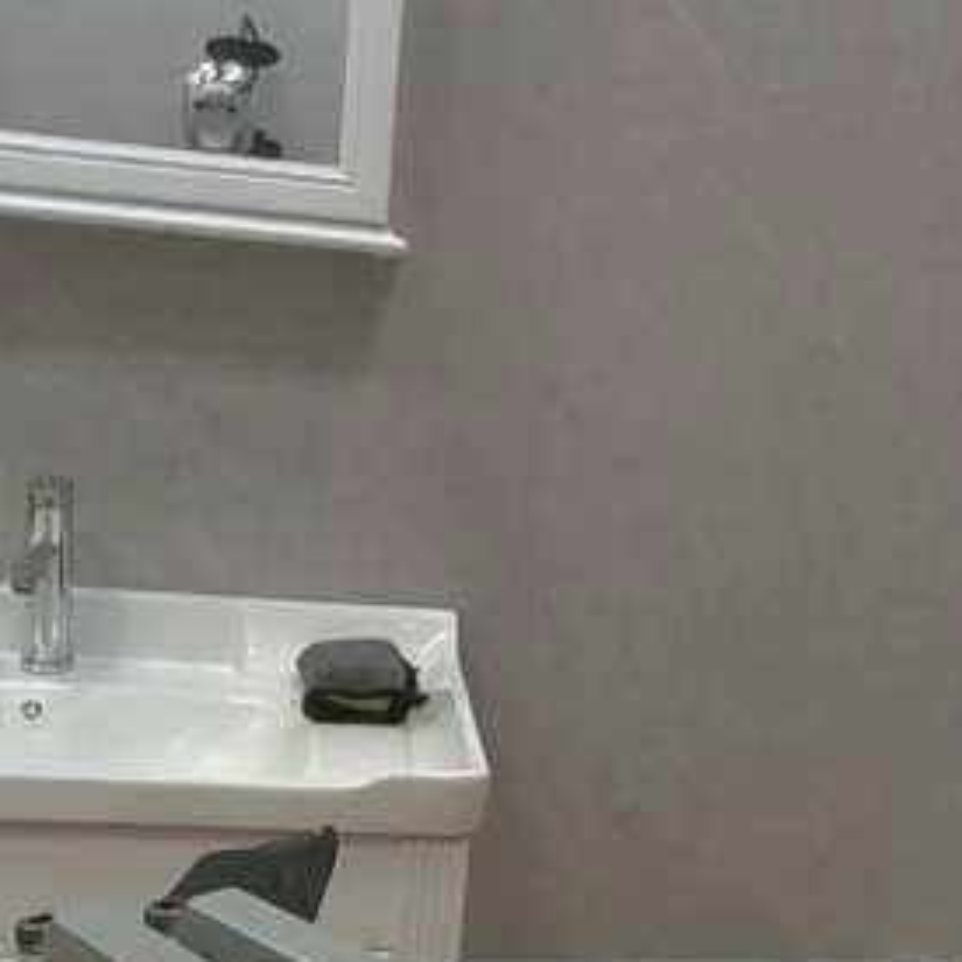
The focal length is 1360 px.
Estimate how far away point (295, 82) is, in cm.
126.1
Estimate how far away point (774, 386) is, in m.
1.471
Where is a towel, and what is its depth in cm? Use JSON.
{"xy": [362, 680], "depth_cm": 123.6}
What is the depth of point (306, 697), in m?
1.218
